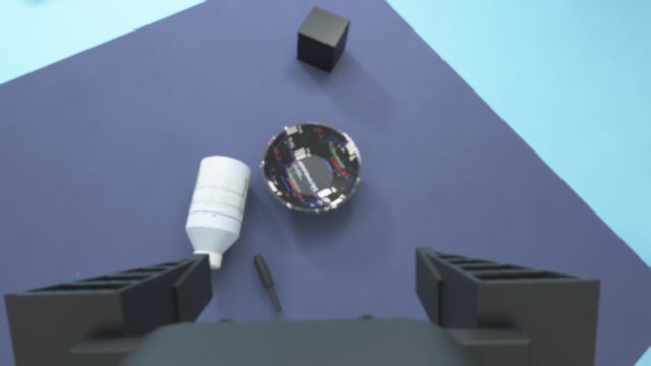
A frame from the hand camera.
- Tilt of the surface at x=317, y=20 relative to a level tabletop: 0°
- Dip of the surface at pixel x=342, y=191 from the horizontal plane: 46°
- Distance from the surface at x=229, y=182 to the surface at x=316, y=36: 24.6 cm
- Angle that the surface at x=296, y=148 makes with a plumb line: 48°
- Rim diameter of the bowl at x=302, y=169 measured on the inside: 11.9 cm
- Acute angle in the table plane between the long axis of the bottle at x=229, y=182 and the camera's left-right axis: 85°
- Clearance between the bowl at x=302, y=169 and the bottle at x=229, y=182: 1.3 cm
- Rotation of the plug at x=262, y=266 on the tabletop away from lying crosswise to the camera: 65°
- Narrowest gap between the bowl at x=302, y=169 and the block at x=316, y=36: 11.0 cm
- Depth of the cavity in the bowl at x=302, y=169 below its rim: 3.0 cm
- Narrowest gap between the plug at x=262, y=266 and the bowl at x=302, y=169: 6.6 cm
